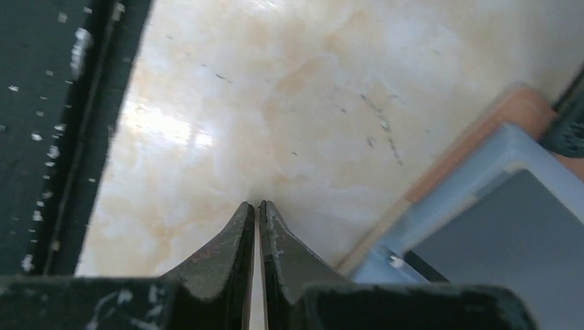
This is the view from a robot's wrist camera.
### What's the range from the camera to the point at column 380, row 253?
About 15.1 cm.

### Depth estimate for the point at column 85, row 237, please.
About 15.1 cm.

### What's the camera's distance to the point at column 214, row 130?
About 14.0 cm.

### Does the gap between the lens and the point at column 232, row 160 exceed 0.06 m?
Yes.

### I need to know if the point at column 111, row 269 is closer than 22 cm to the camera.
Yes.

